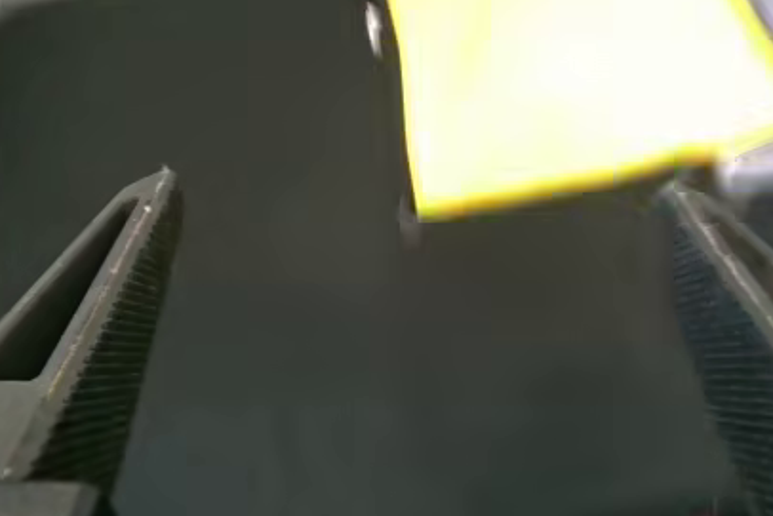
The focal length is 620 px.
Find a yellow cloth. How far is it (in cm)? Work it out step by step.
Position in the image: (594, 69)
Endpoints: (403, 79), (753, 11)
Apparent size = √((753 − 403)² + (79 − 11)²) = 357 px
Real size ≈ 30.2 cm
Distance from the camera = focal length × real size / apparent size = 620 × 30.2 / 357 = 52.4 cm
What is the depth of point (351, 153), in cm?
50.6
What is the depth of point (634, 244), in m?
0.439
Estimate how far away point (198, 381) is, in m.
0.428
